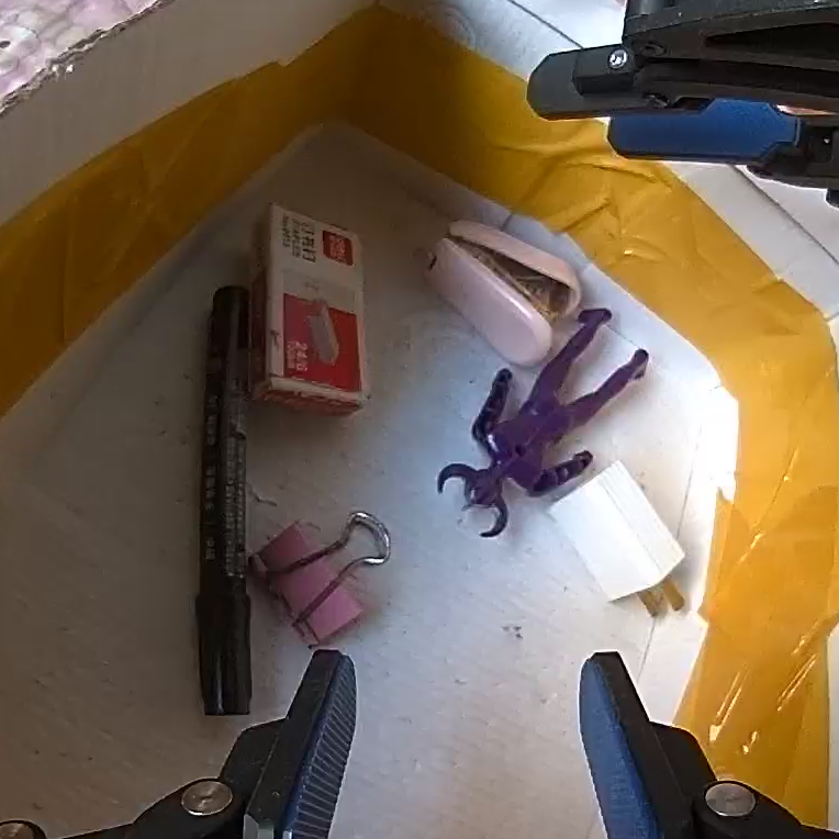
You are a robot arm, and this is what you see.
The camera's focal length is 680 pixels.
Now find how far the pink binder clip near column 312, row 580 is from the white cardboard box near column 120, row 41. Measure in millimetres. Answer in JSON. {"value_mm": 149}
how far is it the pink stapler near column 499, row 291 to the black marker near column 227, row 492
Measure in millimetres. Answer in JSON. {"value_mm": 120}
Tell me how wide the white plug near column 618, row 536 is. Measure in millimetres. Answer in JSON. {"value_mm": 31}
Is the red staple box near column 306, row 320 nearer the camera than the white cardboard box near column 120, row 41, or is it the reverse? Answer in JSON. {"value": "white cardboard box"}
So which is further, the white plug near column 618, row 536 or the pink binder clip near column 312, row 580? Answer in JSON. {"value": "white plug"}
